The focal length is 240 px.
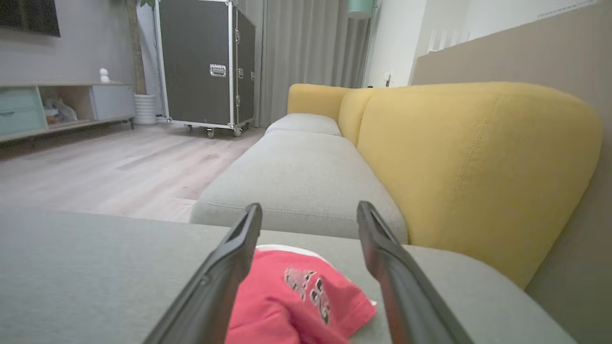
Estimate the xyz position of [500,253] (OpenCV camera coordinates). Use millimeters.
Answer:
(452, 146, 536)

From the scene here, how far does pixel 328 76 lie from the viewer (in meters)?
3.309

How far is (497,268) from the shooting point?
55.1 centimetres

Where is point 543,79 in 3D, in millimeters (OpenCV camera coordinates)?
(668, -316, 628)

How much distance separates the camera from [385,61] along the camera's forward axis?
2.227 m

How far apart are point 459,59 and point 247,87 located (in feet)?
7.919

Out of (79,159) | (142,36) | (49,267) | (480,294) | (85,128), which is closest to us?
(49,267)

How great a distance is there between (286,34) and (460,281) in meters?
3.611

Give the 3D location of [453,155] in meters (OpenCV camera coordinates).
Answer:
(0.321, -0.078, 0.508)

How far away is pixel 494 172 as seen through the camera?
1.529 feet

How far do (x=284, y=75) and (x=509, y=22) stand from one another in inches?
106.42

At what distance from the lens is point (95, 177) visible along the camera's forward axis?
55.35 inches

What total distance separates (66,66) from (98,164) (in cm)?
136.0

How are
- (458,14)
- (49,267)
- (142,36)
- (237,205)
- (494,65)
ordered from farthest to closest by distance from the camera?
(142,36)
(458,14)
(494,65)
(237,205)
(49,267)

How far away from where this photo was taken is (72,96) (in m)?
2.057

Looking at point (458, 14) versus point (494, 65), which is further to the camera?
point (458, 14)

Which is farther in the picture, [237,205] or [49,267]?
[237,205]

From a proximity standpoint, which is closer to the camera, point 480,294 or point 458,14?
point 480,294

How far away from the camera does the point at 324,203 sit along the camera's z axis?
60.4 cm

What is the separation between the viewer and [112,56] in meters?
2.564

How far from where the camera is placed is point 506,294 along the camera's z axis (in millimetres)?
341

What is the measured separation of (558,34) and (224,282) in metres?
0.982

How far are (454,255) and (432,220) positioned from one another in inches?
5.29
